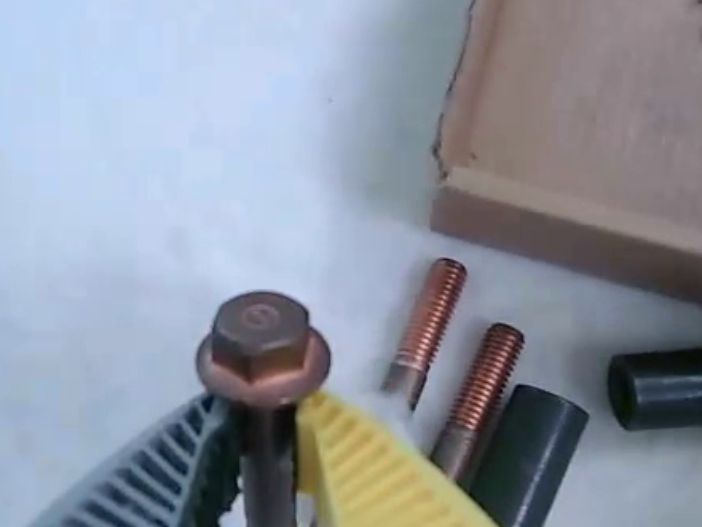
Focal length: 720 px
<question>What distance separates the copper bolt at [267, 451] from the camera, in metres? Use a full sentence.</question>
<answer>Seen from the camera, the copper bolt at [267, 451] lies at a depth of 0.116 metres.</answer>
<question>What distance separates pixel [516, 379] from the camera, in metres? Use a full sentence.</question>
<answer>Seen from the camera, pixel [516, 379] lies at a depth of 0.183 metres.</answer>
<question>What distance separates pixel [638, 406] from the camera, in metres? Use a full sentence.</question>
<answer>Seen from the camera, pixel [638, 406] lies at a depth of 0.166 metres.</answer>
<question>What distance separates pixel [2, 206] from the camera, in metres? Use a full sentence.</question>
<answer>Seen from the camera, pixel [2, 206] lies at a depth of 0.195 metres.</answer>
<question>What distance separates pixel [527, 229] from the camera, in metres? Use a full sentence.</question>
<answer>Seen from the camera, pixel [527, 229] lies at a depth of 0.164 metres.</answer>
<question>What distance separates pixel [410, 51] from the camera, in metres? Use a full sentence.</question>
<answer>Seen from the camera, pixel [410, 51] lies at a depth of 0.202 metres.</answer>
